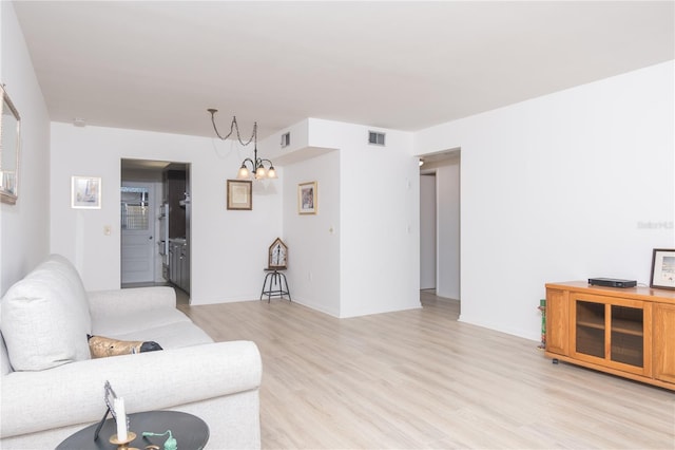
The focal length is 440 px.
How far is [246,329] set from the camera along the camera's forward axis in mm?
4926

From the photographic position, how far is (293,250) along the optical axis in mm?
6730

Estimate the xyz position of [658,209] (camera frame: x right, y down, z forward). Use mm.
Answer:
(2571, -122, 3494)

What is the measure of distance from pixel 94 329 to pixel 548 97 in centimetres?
443

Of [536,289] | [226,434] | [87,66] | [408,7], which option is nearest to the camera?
[226,434]

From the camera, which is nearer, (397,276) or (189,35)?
(189,35)

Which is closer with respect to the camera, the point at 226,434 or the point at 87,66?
the point at 226,434

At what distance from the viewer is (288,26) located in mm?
2857

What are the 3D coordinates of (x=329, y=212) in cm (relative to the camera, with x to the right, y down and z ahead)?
(-11, -16, 580)

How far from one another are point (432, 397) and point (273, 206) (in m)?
4.66

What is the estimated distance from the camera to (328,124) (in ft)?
17.9

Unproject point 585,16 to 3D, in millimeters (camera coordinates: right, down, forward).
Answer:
(1542, -1293, 2709)

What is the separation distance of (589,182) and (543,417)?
2.32 meters

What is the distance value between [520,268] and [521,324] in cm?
58

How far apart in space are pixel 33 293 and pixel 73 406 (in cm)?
46

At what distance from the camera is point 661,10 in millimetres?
2617

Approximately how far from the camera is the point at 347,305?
560cm

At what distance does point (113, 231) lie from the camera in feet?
19.4

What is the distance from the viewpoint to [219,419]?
6.43ft

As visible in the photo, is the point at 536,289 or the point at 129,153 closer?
the point at 536,289

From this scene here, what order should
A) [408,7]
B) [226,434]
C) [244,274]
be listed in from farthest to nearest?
[244,274]
[408,7]
[226,434]

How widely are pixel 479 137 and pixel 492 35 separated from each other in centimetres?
222

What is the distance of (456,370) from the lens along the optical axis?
350cm
